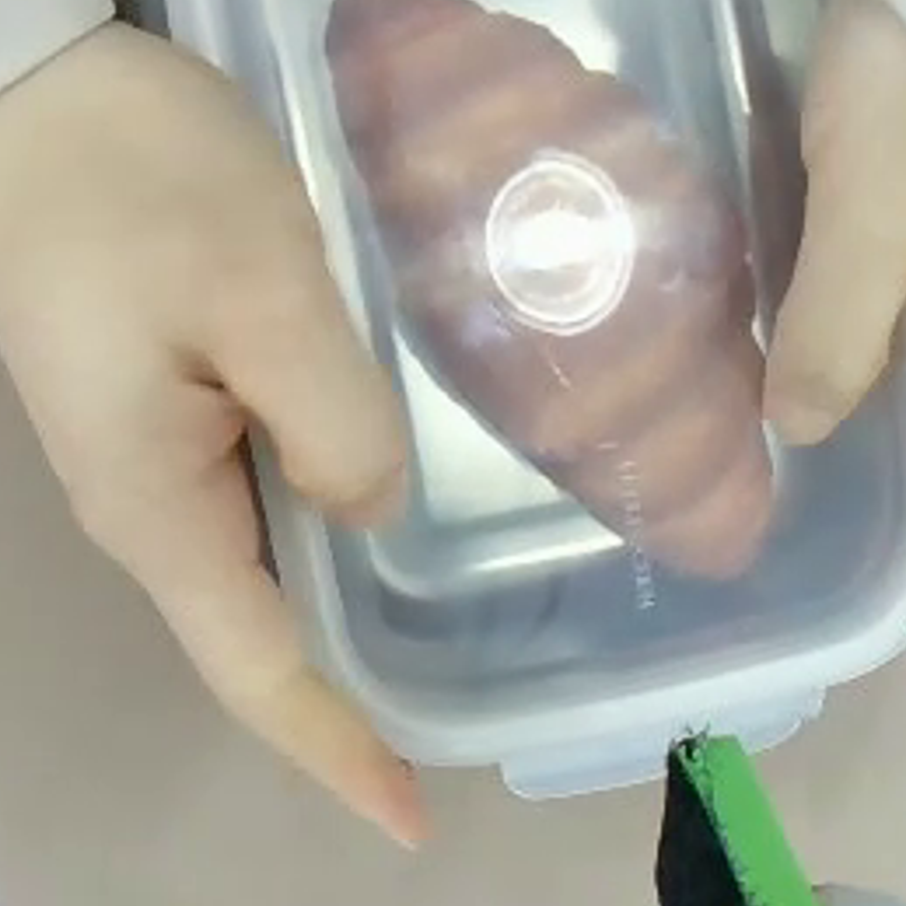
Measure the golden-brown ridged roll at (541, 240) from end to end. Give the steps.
Actual size ≈ 12.8 cm
Edges: (329, 29), (767, 466)
Apparent size = √((767 − 329)² + (466 − 29)²) = 619 px
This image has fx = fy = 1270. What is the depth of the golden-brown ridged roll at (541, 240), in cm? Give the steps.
Distance = focal length × actual size / apparent size = 1270 × 12.8 / 619 = 26.3 cm
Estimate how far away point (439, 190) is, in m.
0.24
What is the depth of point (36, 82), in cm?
18.6
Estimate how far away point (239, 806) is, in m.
0.31
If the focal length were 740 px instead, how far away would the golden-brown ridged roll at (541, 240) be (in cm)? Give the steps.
Distance = focal length × actual size / apparent size = 740 × 12.8 / 619 = 15.3 cm
